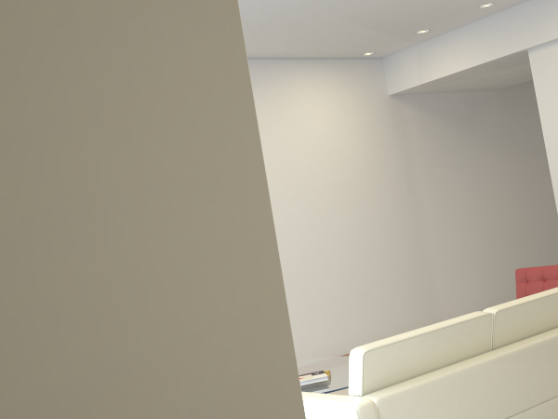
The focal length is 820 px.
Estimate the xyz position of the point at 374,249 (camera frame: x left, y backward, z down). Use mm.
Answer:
(-1029, -8844, 425)

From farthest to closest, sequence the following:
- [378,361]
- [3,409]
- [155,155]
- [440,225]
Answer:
[440,225] → [378,361] → [155,155] → [3,409]

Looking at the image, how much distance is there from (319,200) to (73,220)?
24.8 feet

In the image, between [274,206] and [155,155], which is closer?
[155,155]

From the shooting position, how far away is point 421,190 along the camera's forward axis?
9.34m

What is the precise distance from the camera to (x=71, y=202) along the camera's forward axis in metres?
0.97

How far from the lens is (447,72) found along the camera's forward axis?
8.46 m

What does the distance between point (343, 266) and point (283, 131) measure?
1.54 metres

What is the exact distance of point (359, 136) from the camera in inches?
351

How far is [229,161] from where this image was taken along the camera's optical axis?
1.09 m

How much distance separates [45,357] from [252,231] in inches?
12.0

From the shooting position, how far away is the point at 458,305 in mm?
9459

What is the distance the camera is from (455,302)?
9.43 m

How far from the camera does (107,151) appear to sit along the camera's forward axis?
3.27 feet

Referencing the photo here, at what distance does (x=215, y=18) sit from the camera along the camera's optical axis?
110 cm

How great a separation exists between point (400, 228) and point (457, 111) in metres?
1.79

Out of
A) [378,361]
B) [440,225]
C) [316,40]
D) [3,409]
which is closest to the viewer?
[3,409]

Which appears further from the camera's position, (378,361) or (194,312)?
(378,361)

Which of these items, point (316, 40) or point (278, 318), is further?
point (316, 40)

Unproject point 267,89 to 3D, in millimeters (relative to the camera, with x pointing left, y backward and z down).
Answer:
(115, -8303, -1207)

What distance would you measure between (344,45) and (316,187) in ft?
4.87

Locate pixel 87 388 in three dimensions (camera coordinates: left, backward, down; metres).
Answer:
(0.21, -0.95, 0.20)

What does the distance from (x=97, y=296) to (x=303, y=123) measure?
25.0ft
